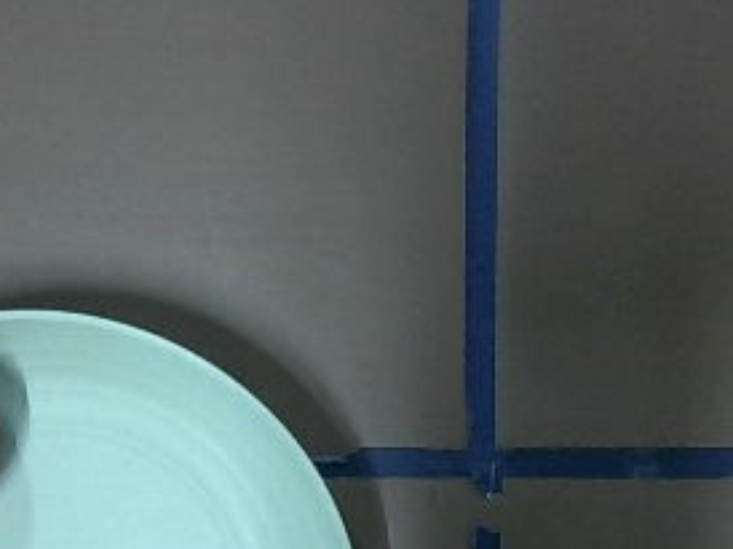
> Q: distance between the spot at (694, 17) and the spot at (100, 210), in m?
0.195
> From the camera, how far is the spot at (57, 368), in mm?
392
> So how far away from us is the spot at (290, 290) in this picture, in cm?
39.8
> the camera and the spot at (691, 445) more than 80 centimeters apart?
no
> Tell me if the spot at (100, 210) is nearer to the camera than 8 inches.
no
